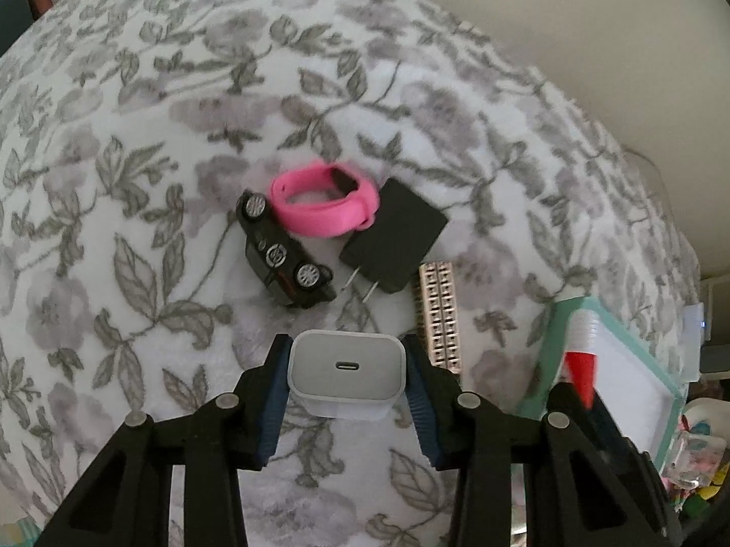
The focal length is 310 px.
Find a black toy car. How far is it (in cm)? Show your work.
Position in the image: (279, 259)
Endpoints: (256, 274), (295, 239)
Size in the image = √((295 - 256)² + (274 - 239)²) = 52 px
True size ≈ 2.7 cm
Distance from the camera = focal length · true size / size in the image = 310 · 2.7 / 52 = 16.1 cm
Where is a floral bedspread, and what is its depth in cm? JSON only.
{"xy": [98, 291], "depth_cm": 15.2}
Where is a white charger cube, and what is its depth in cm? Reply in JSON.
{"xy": [349, 375], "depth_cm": 10.2}
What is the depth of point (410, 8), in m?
0.26
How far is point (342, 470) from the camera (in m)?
0.15
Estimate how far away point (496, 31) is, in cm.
27.4
